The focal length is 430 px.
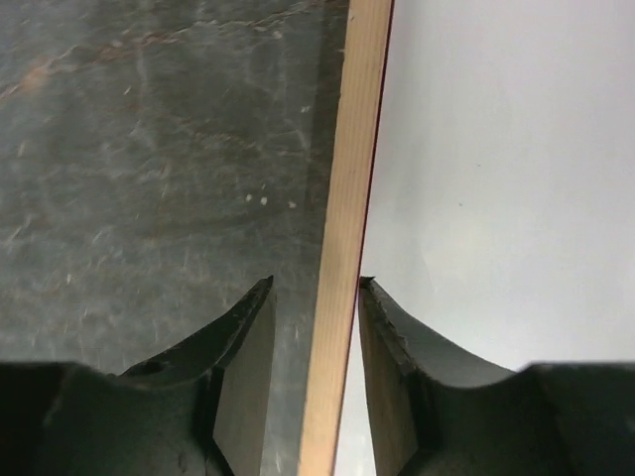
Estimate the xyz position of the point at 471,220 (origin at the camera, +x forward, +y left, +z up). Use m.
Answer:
(0.177, -0.064, 0.007)

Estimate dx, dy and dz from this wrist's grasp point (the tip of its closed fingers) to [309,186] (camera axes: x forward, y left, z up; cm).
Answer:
(4.4, 0.3, 4.0)

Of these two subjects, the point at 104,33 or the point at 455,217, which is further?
the point at 104,33

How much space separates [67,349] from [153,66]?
0.531 ft

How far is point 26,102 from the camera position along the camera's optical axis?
220 mm

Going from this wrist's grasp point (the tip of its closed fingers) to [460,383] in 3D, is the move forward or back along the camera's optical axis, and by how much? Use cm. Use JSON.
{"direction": "back", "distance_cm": 8.8}

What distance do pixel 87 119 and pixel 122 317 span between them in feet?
0.339

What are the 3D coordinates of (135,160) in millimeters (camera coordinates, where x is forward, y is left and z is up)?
(211, 89, 38)

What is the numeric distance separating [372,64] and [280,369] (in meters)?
0.146

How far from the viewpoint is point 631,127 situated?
6.28 inches

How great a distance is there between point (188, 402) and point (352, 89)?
0.136 meters

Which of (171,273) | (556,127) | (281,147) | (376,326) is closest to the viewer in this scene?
(376,326)

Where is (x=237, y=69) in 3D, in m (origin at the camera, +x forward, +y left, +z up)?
(0.191, 0.036, 0.075)

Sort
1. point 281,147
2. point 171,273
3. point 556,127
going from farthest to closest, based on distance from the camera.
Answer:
1. point 171,273
2. point 281,147
3. point 556,127

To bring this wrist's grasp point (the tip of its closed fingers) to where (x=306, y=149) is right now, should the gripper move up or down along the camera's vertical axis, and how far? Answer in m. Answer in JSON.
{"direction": "up", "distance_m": 0.057}

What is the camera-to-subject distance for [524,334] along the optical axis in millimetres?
181

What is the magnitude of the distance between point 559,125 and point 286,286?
13.3cm

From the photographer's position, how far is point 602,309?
0.568ft

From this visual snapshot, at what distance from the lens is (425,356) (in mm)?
80

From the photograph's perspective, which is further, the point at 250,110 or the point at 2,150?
the point at 2,150

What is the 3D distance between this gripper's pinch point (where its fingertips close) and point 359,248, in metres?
0.032

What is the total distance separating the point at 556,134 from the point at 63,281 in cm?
25.0

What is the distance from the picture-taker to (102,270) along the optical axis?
0.227m

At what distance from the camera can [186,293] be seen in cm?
21.8

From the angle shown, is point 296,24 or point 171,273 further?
point 171,273

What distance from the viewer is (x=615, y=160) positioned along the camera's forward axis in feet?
0.534

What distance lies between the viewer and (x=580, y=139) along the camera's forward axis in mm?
164
